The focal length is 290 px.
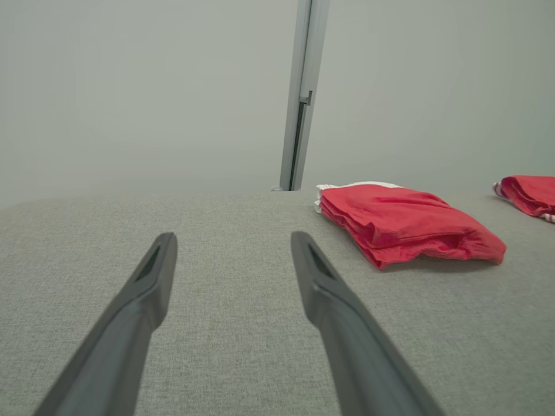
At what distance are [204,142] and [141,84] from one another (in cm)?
20.1

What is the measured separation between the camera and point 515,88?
0.84 m

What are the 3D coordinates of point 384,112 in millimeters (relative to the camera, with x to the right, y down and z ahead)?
(276, -248, 801)

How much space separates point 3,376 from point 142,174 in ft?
2.14

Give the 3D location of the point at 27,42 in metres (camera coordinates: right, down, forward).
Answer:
(-0.550, -0.371, 0.567)

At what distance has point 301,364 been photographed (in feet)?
0.68

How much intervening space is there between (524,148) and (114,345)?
1175 mm

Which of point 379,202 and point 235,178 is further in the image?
point 235,178

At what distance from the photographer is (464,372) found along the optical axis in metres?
0.22

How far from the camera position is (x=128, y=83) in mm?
653

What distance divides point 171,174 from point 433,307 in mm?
687

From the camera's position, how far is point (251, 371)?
19.7 cm

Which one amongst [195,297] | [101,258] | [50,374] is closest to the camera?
[50,374]

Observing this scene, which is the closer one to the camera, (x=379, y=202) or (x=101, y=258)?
(x=101, y=258)

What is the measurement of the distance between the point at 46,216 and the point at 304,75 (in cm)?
62.8

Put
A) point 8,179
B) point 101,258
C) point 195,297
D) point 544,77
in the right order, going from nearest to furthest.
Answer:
point 195,297 → point 101,258 → point 8,179 → point 544,77

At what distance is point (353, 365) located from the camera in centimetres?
6.2

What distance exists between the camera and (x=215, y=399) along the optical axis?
17.7cm

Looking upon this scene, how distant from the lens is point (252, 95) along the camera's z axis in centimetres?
72.9

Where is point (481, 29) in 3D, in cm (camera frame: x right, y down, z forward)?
(49.1, -43.1, 75.2)

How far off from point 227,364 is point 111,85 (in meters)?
0.70

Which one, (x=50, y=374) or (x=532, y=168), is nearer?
(x=50, y=374)

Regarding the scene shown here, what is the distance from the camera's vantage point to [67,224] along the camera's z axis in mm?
345
